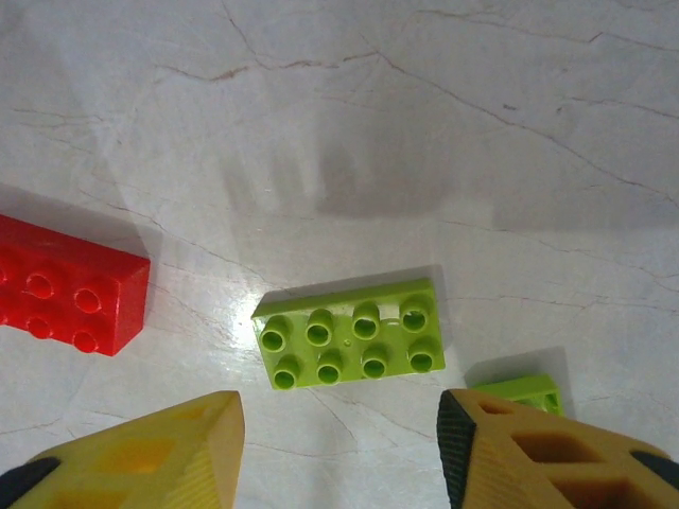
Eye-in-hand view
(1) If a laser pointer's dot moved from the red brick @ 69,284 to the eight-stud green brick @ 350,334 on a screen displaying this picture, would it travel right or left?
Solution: right
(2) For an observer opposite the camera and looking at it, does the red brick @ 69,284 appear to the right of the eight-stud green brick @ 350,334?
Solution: yes
